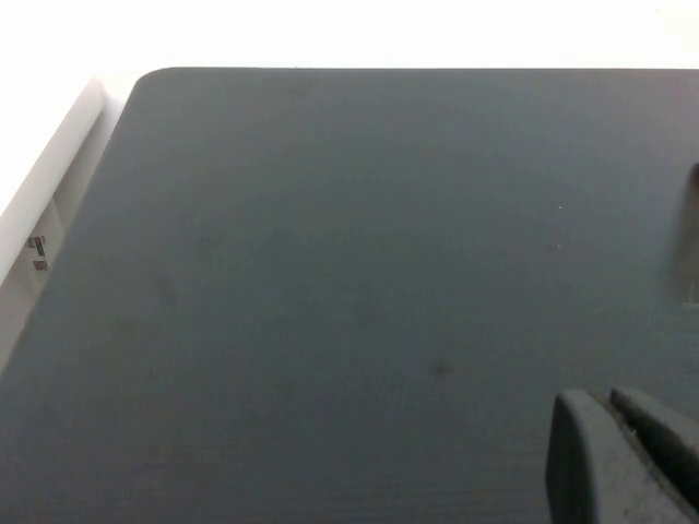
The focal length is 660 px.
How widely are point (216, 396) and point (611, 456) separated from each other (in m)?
0.234

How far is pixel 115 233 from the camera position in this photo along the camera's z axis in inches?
15.52

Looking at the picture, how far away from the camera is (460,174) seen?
450 mm

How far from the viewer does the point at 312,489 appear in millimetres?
265

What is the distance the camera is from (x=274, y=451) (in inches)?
10.93

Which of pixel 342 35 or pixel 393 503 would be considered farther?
pixel 342 35

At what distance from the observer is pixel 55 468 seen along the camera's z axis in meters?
0.270

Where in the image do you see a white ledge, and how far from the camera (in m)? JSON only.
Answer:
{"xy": [46, 195], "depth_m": 0.489}

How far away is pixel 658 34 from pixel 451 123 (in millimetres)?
243

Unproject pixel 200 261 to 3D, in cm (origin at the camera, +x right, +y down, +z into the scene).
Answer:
(-8.2, -0.5, 37.5)

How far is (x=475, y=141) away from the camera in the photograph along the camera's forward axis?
0.485 m

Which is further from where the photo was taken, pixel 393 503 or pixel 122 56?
pixel 122 56

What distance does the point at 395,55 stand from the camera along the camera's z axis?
0.597m

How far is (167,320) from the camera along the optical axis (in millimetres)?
338

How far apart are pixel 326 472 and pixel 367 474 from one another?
0.017 m

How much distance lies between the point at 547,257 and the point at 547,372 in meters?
0.091

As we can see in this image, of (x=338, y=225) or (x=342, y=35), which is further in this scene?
(x=342, y=35)

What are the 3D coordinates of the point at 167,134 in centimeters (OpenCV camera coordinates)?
(-13.0, -10.0, 48.6)
